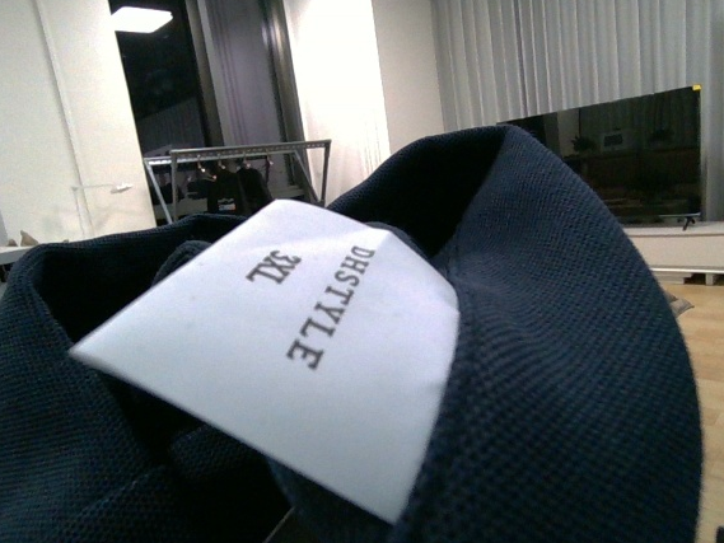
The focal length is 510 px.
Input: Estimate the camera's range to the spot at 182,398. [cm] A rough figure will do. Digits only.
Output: 6
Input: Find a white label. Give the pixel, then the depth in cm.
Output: 304,340, 7cm
